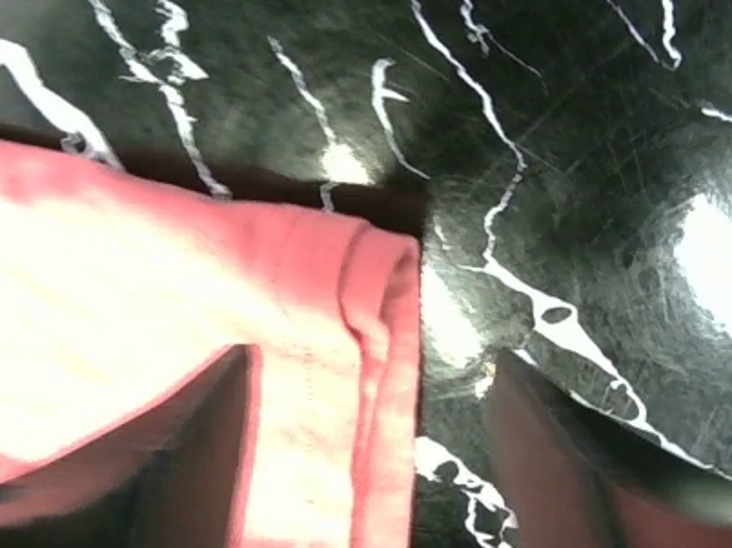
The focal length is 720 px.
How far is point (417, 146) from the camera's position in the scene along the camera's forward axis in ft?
0.53

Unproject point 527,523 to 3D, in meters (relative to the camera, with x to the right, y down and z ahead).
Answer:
(0.027, 0.041, 0.117)

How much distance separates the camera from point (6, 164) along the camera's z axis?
0.629 ft

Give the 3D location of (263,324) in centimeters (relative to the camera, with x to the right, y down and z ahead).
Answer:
(-2.6, 1.3, 18.5)

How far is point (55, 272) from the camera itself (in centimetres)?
20.5

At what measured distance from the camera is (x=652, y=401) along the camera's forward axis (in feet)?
0.56

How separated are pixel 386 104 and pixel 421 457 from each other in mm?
103

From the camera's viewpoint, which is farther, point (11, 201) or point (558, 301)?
point (11, 201)

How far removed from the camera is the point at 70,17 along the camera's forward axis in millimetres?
172

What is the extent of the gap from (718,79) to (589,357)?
0.07 m

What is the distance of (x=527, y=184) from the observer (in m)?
0.16

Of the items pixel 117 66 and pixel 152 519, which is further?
pixel 117 66

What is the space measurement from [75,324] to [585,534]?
17.2 cm

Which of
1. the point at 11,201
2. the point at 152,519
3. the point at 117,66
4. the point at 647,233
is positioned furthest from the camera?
the point at 11,201

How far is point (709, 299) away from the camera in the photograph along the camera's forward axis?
15.6cm

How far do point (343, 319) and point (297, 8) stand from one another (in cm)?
7.2

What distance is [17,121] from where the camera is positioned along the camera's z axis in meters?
0.19

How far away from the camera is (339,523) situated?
21.6cm

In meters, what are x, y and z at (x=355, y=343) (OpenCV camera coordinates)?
(-0.002, 0.017, 0.177)

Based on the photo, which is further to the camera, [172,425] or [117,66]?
[117,66]

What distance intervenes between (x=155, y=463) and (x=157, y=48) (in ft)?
0.38

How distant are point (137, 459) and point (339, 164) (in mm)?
96

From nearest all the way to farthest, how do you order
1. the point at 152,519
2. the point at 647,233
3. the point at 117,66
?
1. the point at 152,519
2. the point at 647,233
3. the point at 117,66
